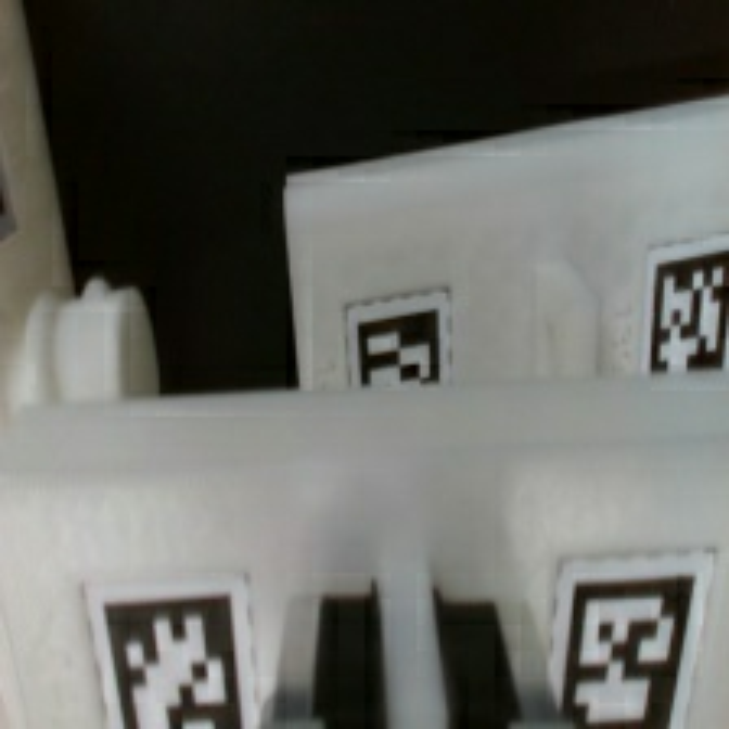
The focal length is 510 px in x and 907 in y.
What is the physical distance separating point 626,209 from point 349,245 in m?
0.067

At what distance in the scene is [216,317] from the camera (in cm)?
13.5

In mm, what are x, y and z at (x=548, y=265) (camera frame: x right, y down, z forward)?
(43, -13, 125)

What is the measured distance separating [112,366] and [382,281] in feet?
0.194

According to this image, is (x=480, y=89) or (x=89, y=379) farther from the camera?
(x=480, y=89)

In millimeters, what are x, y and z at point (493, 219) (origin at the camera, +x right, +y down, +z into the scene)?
(30, -19, 123)

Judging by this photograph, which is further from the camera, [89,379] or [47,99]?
[47,99]

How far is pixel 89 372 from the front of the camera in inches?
3.79

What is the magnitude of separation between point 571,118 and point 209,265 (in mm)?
94

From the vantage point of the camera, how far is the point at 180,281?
0.132 metres

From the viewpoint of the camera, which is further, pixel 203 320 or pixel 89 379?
pixel 203 320

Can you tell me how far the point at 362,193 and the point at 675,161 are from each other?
2.97 inches

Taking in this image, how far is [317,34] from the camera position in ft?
0.401

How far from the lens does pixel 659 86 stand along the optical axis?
130 millimetres

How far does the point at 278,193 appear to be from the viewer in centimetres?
12.9

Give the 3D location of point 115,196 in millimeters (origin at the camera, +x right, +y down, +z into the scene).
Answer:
(-62, -22, 126)

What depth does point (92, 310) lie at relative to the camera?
0.325 ft

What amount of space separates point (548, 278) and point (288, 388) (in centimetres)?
6.9

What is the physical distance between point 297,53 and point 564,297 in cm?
7.0

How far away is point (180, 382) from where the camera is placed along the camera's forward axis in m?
0.138

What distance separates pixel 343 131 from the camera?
12.7cm
